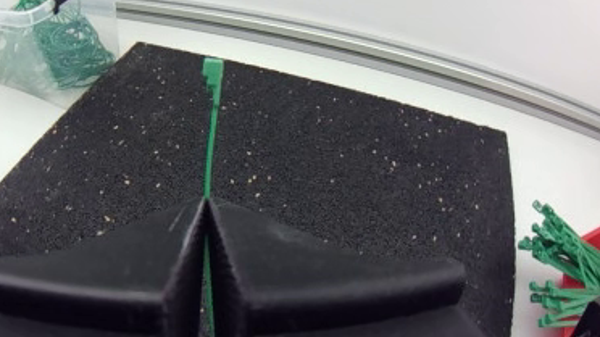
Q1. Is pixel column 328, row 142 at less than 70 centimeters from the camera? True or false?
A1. True.

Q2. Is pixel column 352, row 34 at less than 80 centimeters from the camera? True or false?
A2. True.

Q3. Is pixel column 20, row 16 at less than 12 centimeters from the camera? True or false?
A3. False.

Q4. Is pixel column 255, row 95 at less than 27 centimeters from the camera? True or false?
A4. False.

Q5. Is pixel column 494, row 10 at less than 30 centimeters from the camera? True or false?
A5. False.

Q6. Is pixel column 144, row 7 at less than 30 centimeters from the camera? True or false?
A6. False.

